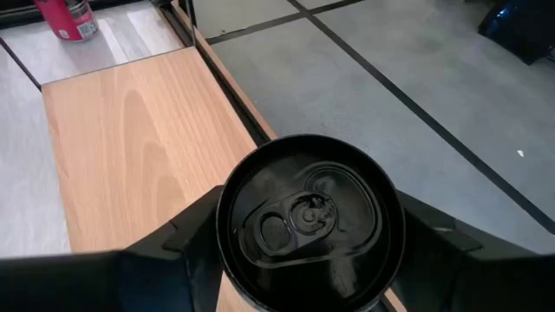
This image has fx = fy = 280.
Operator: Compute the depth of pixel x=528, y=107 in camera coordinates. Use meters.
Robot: 1.612 meters
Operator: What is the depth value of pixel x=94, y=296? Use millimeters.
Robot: 36 millimeters
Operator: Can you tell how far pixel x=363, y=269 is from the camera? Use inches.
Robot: 2.9 inches
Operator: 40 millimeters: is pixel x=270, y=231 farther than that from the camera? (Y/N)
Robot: Y
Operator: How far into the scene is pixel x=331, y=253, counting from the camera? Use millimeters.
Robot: 74 millimeters
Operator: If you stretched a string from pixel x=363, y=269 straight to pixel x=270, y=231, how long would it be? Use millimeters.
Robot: 26 millimeters
